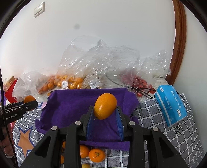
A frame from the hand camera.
Between the oval orange near (x=105, y=106) and the spot at (x=170, y=60), the one lying at greater depth is the spot at (x=170, y=60).
In this photo, of the spot at (x=81, y=104) and the spot at (x=97, y=126), the more distant one is the spot at (x=81, y=104).
Between the spot at (x=84, y=69) and the spot at (x=137, y=125), the one closer to the camera is the spot at (x=137, y=125).
Of the spot at (x=145, y=107) and the spot at (x=62, y=52), the shallower in depth is the spot at (x=145, y=107).
The direct distance between the oval orange near (x=105, y=106) and the spot at (x=62, y=52) works out to 41 cm.
In the real scene, the spot at (x=145, y=107) and the spot at (x=170, y=60) are separated by 38 cm, point to point.
The distance separating the spot at (x=84, y=69) and the spot at (x=137, y=125) is roughly 34 cm.
